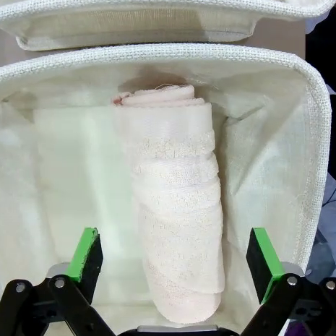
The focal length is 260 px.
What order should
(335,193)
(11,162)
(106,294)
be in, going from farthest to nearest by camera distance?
(335,193) > (106,294) > (11,162)

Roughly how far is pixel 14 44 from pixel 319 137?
26.1cm

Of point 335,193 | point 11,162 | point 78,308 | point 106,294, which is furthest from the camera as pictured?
point 335,193

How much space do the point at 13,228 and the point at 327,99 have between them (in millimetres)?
236

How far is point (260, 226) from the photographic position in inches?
7.54

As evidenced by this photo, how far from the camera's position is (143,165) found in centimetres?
16.9

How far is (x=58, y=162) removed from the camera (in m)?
0.232

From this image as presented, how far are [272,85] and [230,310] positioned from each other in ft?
0.788

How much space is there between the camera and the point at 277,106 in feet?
0.519

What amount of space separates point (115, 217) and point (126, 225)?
13 mm

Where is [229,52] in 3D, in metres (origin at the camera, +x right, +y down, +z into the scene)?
(0.028, -0.053, 0.111)

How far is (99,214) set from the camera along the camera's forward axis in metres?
0.252

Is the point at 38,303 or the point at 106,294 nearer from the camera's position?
the point at 38,303

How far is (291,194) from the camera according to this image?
0.156m

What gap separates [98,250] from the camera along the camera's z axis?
12.7cm

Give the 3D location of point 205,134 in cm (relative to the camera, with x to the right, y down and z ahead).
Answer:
(2.4, -2.2, 16.8)

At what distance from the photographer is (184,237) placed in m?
0.183

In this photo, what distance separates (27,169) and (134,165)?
10.8 centimetres

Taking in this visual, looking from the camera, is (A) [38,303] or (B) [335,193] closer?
(A) [38,303]

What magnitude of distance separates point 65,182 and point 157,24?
164 mm

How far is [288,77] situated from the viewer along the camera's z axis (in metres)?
0.130

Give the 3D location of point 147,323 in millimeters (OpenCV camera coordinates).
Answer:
(-24, 174, 260)

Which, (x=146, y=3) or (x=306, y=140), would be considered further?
(x=306, y=140)
